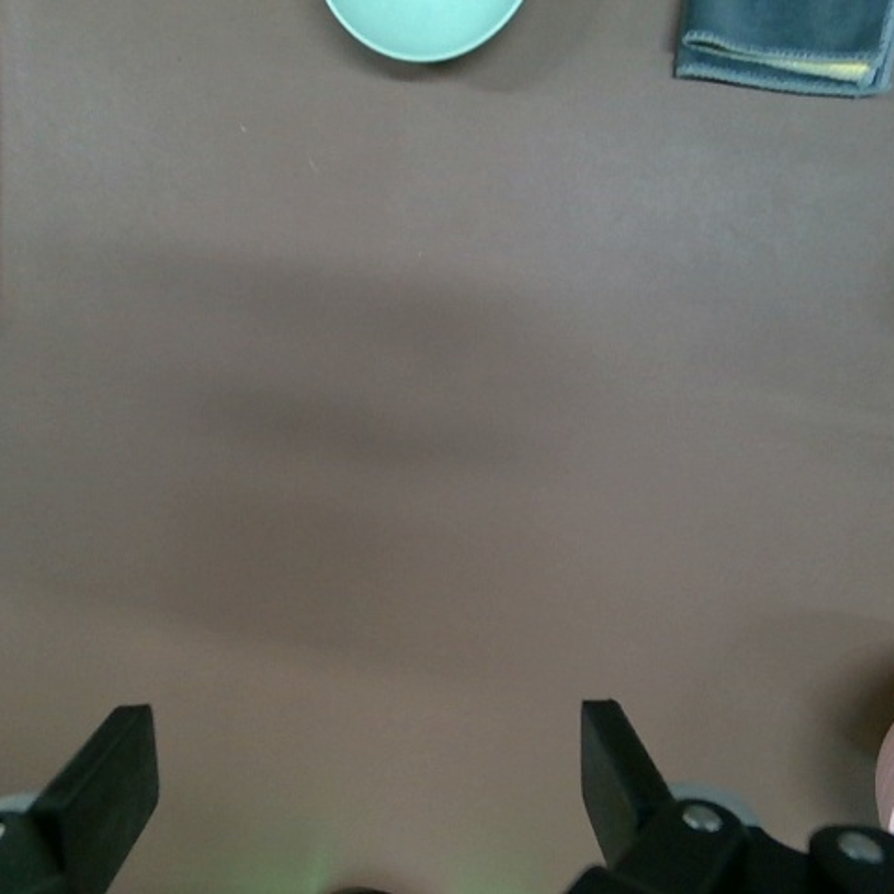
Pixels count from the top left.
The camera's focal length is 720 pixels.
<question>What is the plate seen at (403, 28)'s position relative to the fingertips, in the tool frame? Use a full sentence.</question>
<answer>The gripper-frame move from the fingertips to the plate seen at (403, 28) is 5 mm to the right, 289 mm up and 321 mm forward.</answer>
